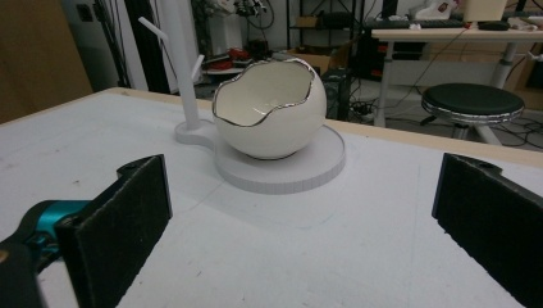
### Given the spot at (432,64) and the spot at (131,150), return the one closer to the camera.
the spot at (131,150)

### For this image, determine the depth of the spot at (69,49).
54.9 in

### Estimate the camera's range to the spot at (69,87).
56.6 in

